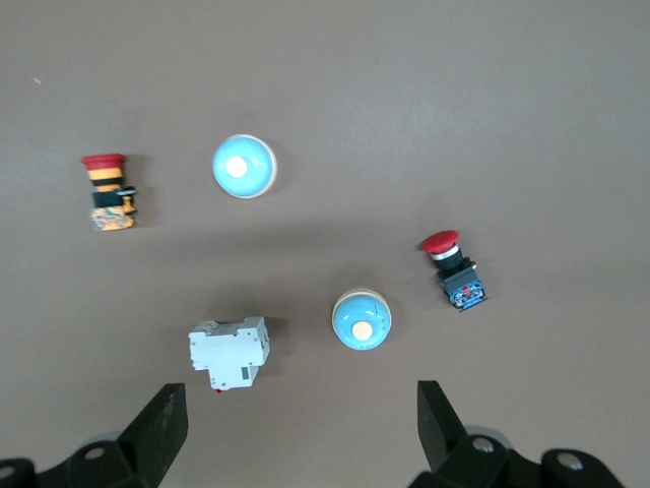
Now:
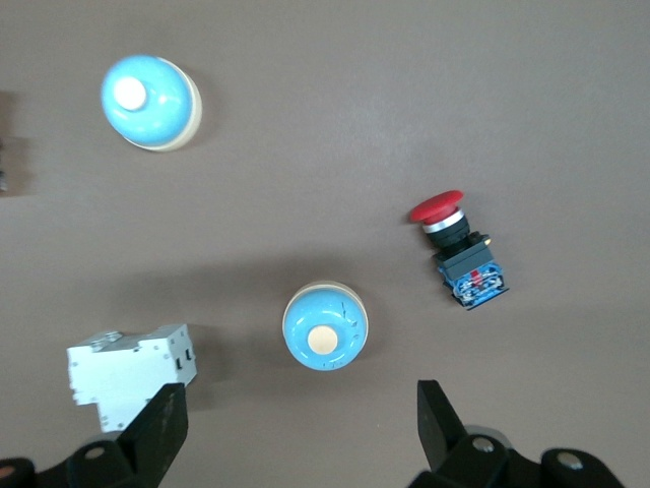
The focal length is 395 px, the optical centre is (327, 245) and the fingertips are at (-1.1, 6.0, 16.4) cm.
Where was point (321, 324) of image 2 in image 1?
[361, 320]
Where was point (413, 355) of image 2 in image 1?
[422, 340]
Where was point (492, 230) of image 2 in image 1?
[478, 256]
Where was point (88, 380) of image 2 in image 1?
[203, 354]
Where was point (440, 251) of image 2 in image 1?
[441, 271]
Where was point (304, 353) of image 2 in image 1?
[348, 338]
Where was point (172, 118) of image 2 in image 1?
[260, 179]
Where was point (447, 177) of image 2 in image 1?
[448, 219]
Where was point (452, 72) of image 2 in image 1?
[453, 146]
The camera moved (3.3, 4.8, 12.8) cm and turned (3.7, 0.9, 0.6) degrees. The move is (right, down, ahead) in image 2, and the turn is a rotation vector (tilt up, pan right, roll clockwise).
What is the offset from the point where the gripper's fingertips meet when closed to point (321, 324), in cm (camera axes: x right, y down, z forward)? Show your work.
Same point in image 1: (361, 320)
Lens distortion: small
With the camera's turn undone = (361, 320) rotated by (-3.7, -0.9, -0.6) degrees = (356, 346)
Shift in x = 356 − 321 = 35 px
Pixels from centre = 356 − 327 = 29 px
Depth = (focal length × move right − pixels from centre × move ahead) / shift = (395 × 3.3 − 29 × 12.8) / 35 = (1303.5 − 371.2) / 35 = 932.3 / 35 = 26.6 cm
Right of the camera = (x − centre x) × depth / focal length = (321 − 327) × 26.6 / 395 = -0.4 cm
Down from the camera = (y − centre y) × depth / focal length = (324 − 245) × 26.6 / 395 = 5.3 cm
From the fingertips = (right, down, depth) − fingertips = (-0.4, 5.3, 26.6) − (-1.1, 6.0, 16.4) = (0.7, -0.7, 10.2) cm
Between the fingers? no
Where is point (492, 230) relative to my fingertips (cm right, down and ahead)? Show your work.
Same point in image 1: (478, 256)
Lens distortion: small
With the camera's turn undone = (478, 256) rotated by (-3.7, -0.9, -0.6) degrees = (472, 280)
Shift in y = 280 − 230 = 50 px
Pixels from centre = 280 − 245 = 35 px
Depth = (focal length × move down − pixels from centre × move ahead) / shift = (395 × 4.8 − 35 × 12.8) / 50 = (1896 − 448) / 50 = 1448 / 50 = 29.0 cm
Right of the camera = (x − centre x) × depth / focal length = (492 − 327) × 29.0 / 395 = 12.1 cm
Down from the camera = (y − centre y) × depth / focal length = (230 − 245) × 29.0 / 395 = -1.1 cm
From the fingertips = (right, down, depth) − fingertips = (12.1, -1.1, 29.0) − (-1.1, 6.0, 16.4) = (13.2, -7.1, 12.6) cm
Between the fingers? no
